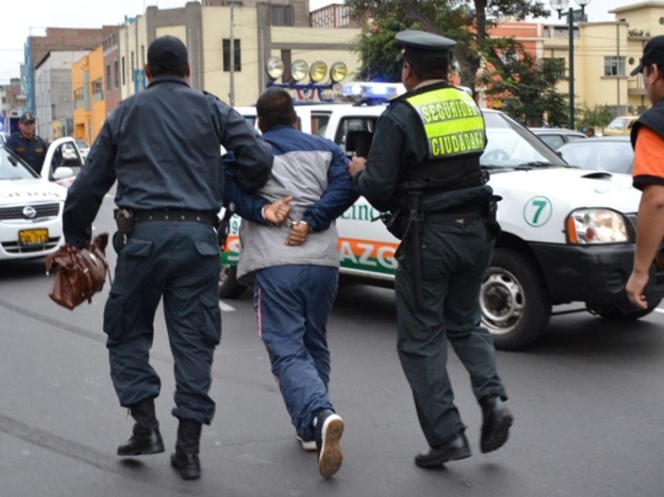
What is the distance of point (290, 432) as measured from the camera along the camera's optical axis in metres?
5.71

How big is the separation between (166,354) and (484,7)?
32.4 meters

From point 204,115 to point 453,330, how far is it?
1520 millimetres

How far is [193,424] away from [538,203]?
10.8ft

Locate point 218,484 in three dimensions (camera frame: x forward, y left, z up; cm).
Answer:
(485, 50, -105)

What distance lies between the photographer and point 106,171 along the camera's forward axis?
4.93 metres

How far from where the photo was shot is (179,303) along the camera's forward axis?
4.85m

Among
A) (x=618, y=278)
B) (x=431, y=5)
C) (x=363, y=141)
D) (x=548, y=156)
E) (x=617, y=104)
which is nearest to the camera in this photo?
(x=363, y=141)

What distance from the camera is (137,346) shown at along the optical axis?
4.99m

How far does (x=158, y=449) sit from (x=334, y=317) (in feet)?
13.3

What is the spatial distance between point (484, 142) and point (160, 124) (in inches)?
58.2

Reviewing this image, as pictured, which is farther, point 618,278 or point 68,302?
point 618,278

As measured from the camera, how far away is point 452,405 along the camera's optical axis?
487 centimetres

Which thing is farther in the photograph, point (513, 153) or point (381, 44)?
point (381, 44)

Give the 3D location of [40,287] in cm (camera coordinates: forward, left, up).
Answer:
(1151, 310, -41)

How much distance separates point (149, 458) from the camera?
526cm

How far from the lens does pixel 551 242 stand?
7175 mm

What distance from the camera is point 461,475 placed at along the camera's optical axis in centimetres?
490

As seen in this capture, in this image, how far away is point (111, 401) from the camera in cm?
641

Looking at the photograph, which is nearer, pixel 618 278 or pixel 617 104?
pixel 618 278

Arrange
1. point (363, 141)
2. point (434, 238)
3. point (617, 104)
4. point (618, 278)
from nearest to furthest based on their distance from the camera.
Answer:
1. point (434, 238)
2. point (363, 141)
3. point (618, 278)
4. point (617, 104)

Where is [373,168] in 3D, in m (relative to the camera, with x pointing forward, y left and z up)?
(4.78, -0.19, 0.36)

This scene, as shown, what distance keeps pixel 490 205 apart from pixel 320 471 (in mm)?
1424
